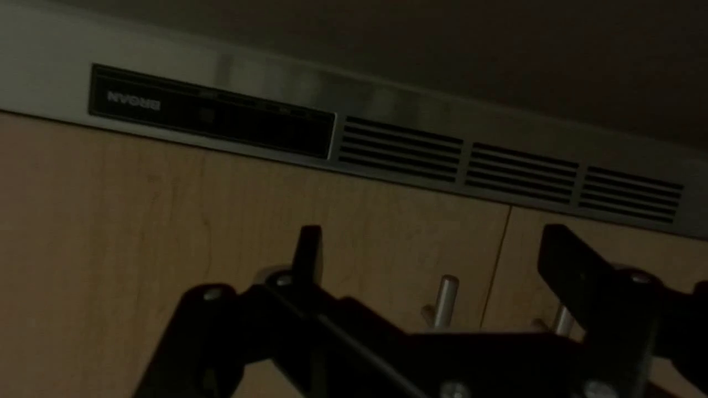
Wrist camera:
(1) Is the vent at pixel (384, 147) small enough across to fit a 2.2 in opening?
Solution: Yep.
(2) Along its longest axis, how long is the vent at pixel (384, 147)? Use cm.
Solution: I make the vent at pixel (384, 147) about 8.1 cm.
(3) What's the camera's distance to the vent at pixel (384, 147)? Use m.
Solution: About 0.266 m from the camera.
